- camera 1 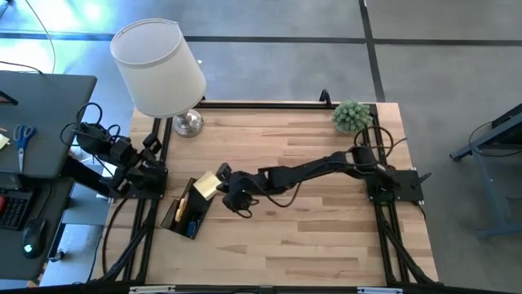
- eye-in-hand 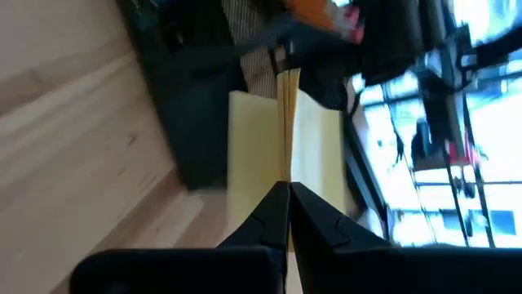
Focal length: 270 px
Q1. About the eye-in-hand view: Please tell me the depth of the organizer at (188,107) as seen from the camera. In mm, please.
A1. 226

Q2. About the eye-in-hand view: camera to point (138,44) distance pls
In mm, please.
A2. 195

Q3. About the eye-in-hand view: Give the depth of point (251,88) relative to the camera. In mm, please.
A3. 292

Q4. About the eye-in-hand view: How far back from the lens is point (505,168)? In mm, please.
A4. 2341

